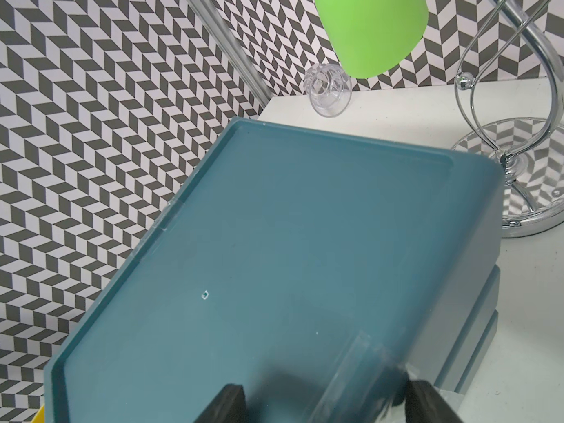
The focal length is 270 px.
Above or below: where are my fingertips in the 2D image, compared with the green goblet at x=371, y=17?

below

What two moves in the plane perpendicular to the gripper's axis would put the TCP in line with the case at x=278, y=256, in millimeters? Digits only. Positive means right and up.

-14, 22

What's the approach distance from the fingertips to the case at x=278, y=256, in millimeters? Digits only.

48

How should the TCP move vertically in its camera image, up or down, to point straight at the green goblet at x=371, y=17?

up

